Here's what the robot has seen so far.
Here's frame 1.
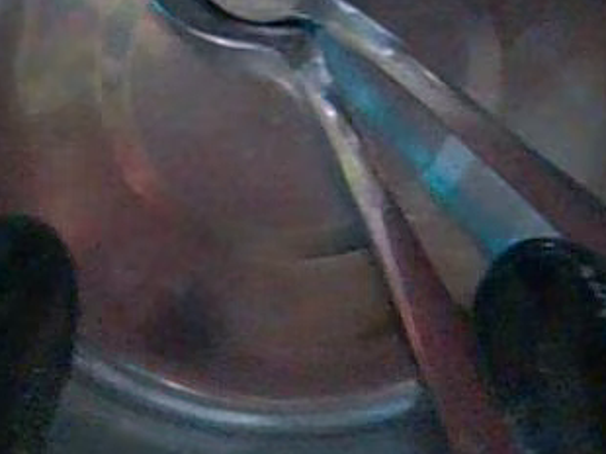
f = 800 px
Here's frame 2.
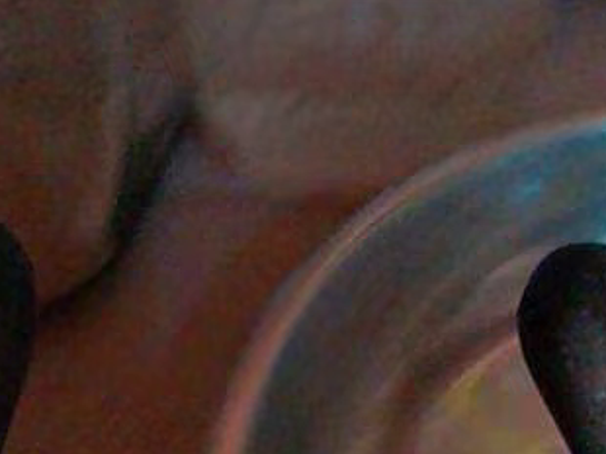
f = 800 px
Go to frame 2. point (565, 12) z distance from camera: 22.7 cm.
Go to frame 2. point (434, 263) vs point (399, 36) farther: Point (399, 36).
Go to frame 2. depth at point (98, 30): 15.7 cm.
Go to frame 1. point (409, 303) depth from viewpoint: 12.0 cm.
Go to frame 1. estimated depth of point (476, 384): 10.2 cm.
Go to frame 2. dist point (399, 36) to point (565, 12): 6.4 cm.
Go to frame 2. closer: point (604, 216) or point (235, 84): Point (604, 216).
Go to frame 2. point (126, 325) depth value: 18.1 cm.
